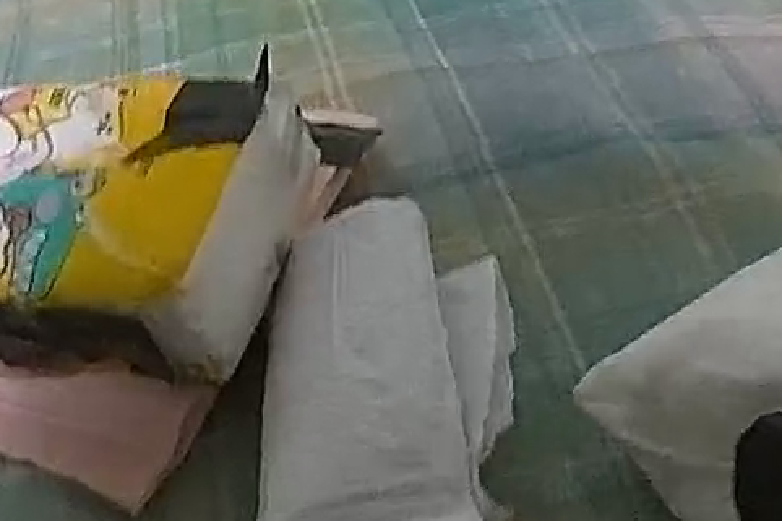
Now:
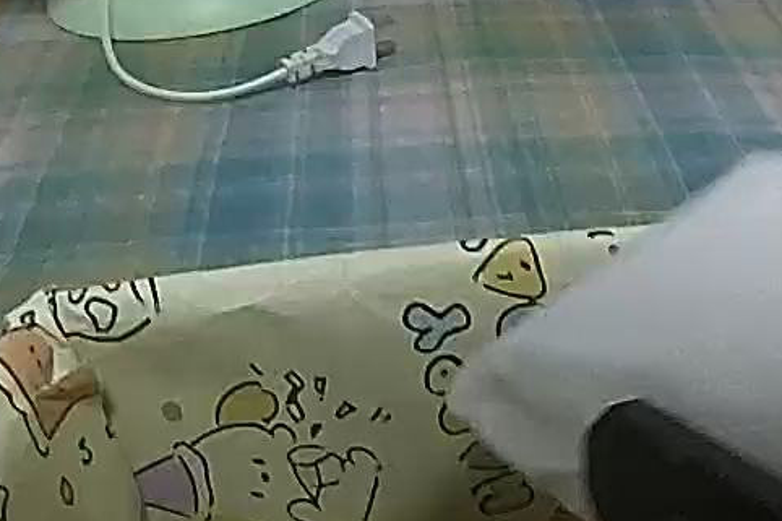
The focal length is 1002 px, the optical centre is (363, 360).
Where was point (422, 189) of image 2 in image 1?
out of view
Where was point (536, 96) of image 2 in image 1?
out of view
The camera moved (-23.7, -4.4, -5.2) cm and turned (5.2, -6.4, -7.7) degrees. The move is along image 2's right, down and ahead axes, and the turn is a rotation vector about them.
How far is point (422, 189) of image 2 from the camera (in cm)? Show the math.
In image 1: out of view, so can't triangulate
Estimated depth ≈ 36.3 cm
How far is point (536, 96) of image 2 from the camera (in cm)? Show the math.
In image 1: out of view, so can't triangulate
Estimated depth ≈ 41.1 cm
